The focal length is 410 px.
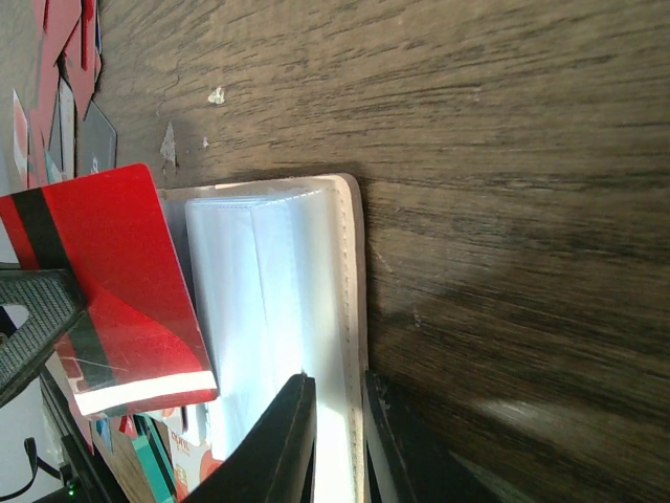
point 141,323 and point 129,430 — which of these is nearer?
point 141,323

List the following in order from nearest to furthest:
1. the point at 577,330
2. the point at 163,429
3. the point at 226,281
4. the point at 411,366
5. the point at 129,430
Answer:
the point at 577,330, the point at 411,366, the point at 226,281, the point at 163,429, the point at 129,430

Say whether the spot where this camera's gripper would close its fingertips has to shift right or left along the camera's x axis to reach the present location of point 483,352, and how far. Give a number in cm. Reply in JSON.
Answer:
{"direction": "right", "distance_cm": 2.7}

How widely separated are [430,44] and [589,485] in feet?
0.263

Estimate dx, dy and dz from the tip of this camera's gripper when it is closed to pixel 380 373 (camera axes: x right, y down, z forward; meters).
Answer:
(0.010, -0.006, 0.001)

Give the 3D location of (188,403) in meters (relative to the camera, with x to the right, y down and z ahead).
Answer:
(-0.051, 0.054, 0.145)

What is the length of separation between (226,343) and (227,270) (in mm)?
25

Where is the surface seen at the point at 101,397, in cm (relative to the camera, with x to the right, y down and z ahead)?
(-8.5, 5.3, 14.8)

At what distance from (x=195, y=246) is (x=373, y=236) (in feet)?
0.235

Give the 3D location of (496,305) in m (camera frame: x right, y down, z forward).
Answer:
(0.029, 0.010, 0.073)

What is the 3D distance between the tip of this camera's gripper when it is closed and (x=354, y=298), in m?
0.024

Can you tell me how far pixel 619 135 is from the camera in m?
0.056

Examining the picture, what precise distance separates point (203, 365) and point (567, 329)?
0.376 feet

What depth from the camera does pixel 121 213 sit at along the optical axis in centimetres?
13.0

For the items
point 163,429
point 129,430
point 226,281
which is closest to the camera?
point 226,281

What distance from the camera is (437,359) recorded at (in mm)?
84

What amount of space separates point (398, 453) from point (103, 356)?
124mm

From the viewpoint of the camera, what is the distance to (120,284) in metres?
0.136

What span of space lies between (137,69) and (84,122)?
9.0 cm

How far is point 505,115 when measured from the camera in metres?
0.067

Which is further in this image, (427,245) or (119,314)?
(119,314)

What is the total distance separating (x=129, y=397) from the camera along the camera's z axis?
147mm

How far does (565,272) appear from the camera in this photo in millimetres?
64

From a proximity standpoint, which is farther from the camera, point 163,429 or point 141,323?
point 163,429

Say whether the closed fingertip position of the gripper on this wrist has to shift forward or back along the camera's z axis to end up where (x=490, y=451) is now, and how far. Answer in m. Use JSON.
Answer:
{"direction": "back", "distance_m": 0.017}

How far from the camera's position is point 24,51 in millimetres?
326

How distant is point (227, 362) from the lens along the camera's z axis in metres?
0.133
